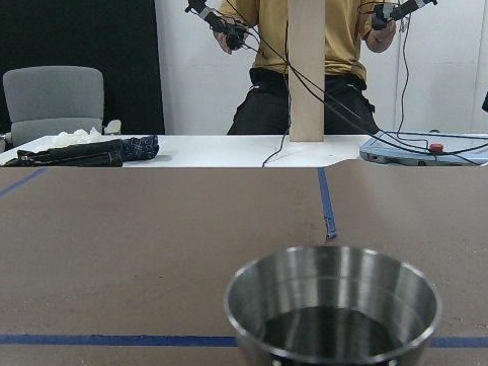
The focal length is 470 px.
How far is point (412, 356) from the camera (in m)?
0.186
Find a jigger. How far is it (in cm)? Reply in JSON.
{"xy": [334, 322], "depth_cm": 24.5}
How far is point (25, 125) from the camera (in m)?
2.212
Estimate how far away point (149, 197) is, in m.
0.568
